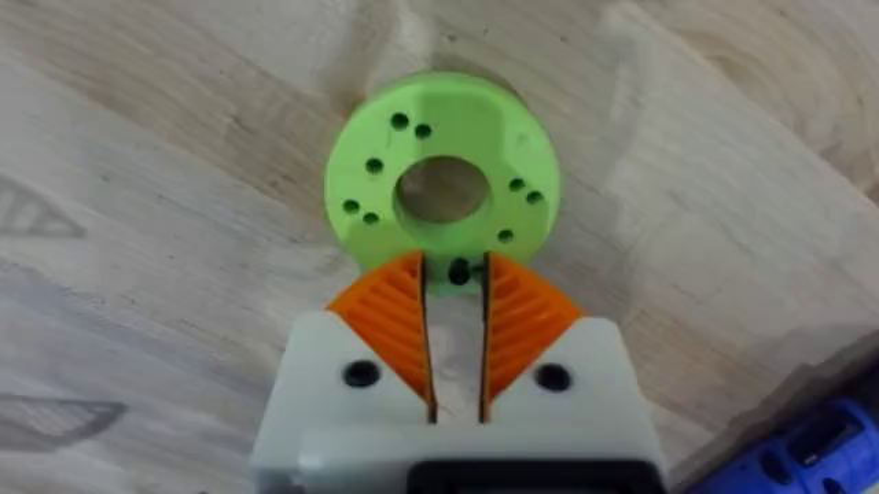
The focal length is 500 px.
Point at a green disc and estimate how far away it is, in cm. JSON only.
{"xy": [444, 114], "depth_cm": 18.8}
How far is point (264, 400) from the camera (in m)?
0.265
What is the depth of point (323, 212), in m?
0.210
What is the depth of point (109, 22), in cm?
17.2
